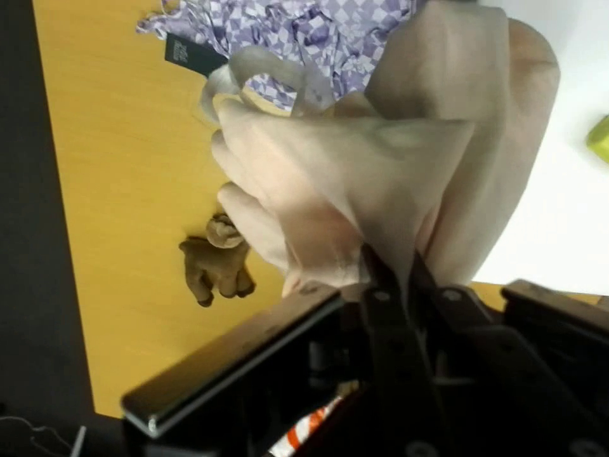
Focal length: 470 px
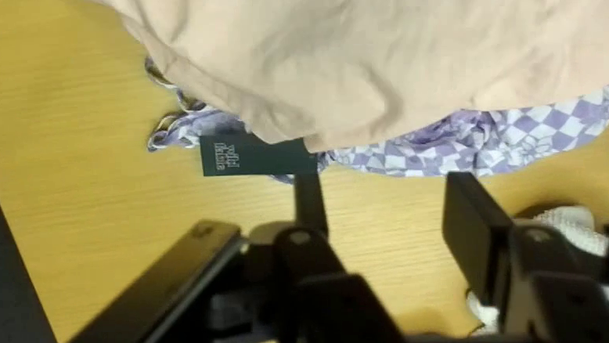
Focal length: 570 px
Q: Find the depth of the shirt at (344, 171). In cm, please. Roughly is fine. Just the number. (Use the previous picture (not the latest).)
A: 17
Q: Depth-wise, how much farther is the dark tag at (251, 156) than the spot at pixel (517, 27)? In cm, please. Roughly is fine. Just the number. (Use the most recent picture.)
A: 12
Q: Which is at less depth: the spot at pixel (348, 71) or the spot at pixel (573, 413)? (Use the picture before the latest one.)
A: spot at pixel (573, 413)
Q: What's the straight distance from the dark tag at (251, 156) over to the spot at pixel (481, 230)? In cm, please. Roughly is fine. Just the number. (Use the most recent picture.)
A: 34
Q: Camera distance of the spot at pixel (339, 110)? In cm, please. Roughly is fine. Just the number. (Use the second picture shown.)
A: 39
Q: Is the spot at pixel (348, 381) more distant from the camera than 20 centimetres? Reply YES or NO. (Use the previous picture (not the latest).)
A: NO
